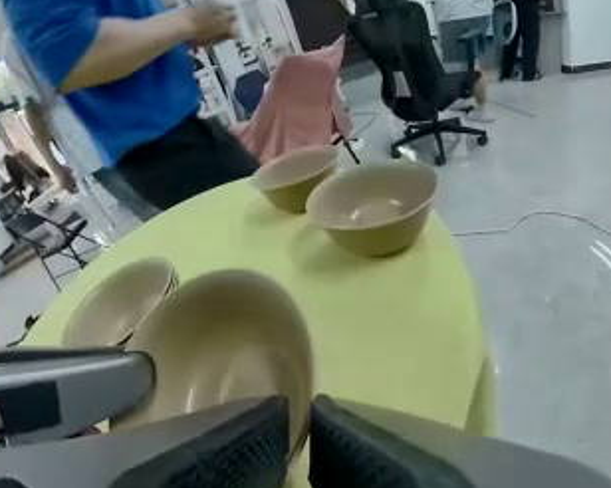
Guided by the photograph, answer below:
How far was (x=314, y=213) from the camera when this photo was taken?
0.869 ft

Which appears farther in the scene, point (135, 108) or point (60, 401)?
point (135, 108)

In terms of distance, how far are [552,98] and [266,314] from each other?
10.996ft

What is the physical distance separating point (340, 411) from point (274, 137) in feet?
5.48

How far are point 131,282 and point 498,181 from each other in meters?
1.79

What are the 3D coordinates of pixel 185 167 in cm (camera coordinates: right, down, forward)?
(-25.8, -16.6, 61.2)

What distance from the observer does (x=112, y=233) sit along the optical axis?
2.90 metres

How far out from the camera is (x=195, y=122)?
60.7 cm

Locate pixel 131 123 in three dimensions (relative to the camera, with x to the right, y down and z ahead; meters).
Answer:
(-0.349, -0.245, 0.535)

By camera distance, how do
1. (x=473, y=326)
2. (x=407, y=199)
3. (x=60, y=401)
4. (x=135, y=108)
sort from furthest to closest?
(x=135, y=108) → (x=407, y=199) → (x=473, y=326) → (x=60, y=401)

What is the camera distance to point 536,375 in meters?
0.74

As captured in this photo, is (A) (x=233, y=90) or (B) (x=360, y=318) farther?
(A) (x=233, y=90)

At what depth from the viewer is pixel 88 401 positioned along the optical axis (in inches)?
4.09

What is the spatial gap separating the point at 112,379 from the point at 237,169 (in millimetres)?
602

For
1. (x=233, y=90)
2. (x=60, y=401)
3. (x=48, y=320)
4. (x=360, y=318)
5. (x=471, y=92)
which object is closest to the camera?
(x=60, y=401)

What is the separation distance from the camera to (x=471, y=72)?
1.54 meters

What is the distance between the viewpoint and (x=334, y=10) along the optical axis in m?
5.59

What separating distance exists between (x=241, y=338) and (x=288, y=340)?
2.7 centimetres

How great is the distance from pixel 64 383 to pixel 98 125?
0.62 m

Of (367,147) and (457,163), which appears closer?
(457,163)

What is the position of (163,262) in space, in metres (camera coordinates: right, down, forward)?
(-0.128, 0.017, 0.255)

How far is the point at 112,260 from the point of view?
47.4 cm

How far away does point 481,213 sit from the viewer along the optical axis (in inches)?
53.34
